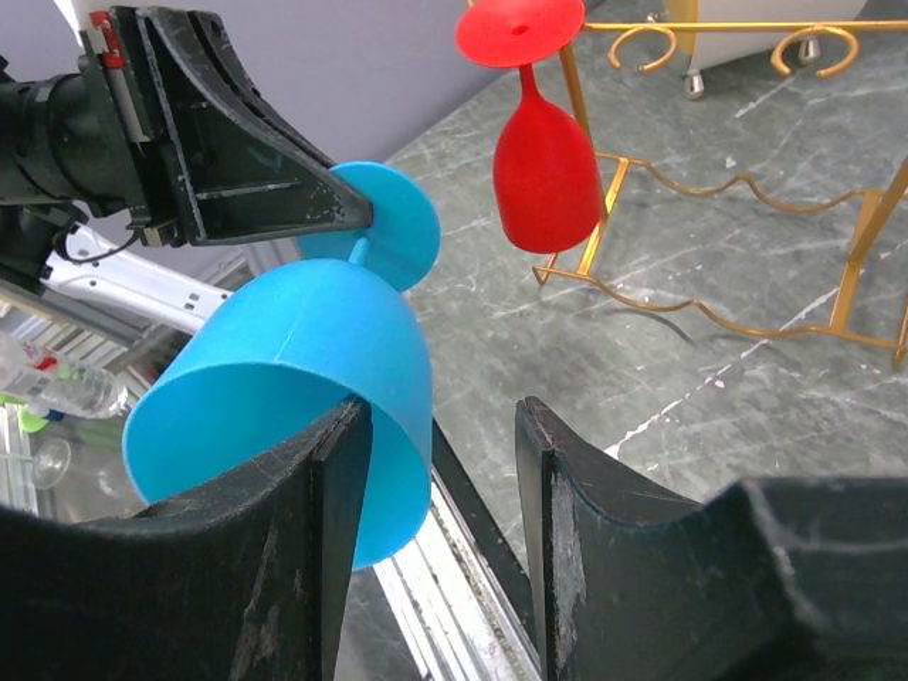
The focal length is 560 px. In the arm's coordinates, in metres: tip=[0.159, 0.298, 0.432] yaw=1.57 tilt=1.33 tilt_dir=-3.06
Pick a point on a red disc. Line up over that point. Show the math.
Red disc: pixel (502, 34)
Spot straight below the gripper: (611, 537)
Gap right in the image: about -0.001 m
Gap up in the image: about 0.247 m
Image right, in the arm's axes = (cos(yaw), sin(yaw)) = (cos(1.57), sin(1.57)) = (0.001, 1.000)
Image up, in the arm's axes = (-sin(yaw), cos(yaw)) = (-1.000, 0.001)
Move = gap right * image right + gap up * image up = -0.001 * (0.001, 1.000) + 0.247 * (-1.000, 0.001) = (-0.247, -0.001) m
New position = tip + move = (0.159, 0.298) + (-0.247, -0.001) = (-0.088, 0.297) m
Distance to move = sqrt((-0.247)^2 + (-0.001)^2) = 0.247 m
Lined up before moving (within 0.02 m)? 0.247 >= 0.02, so no
